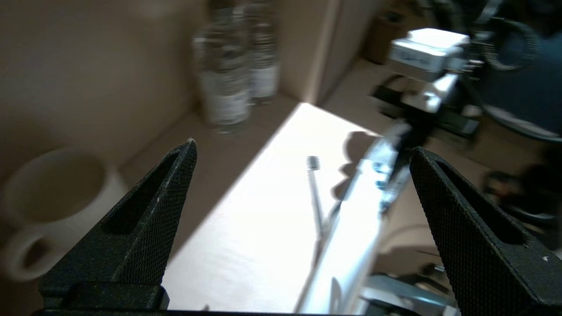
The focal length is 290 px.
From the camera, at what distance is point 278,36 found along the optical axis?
0.421 meters

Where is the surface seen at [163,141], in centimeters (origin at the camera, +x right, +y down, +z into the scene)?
(-17.7, -3.4, 42.8)

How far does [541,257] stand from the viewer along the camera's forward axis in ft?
0.237

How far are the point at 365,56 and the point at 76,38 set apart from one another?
185.4 centimetres

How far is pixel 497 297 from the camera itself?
7.2cm

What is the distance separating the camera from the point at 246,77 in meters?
0.389

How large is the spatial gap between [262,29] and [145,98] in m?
0.186

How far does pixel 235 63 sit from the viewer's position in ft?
1.165

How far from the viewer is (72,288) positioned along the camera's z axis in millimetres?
62

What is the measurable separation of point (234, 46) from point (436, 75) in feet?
0.739

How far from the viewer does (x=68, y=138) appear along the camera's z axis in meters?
0.314

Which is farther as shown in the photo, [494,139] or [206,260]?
[494,139]

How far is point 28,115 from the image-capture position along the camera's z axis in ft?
0.883

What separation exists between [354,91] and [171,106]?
1423 mm

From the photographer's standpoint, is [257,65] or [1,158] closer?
[1,158]

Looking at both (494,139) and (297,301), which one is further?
(494,139)

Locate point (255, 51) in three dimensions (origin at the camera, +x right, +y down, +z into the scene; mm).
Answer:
(-38, -164, 413)
